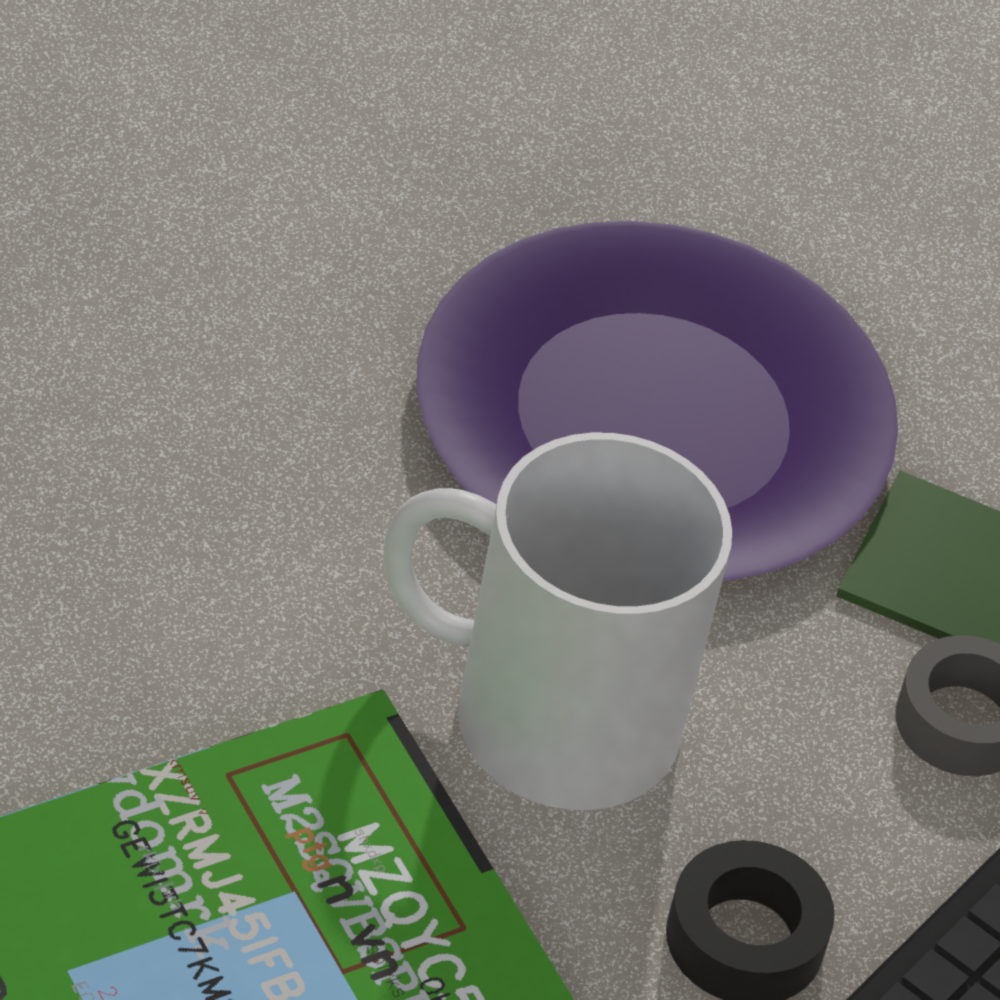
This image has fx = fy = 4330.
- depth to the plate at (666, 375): 5.3 ft
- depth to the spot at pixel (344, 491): 5.1 ft
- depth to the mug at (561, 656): 4.7 ft
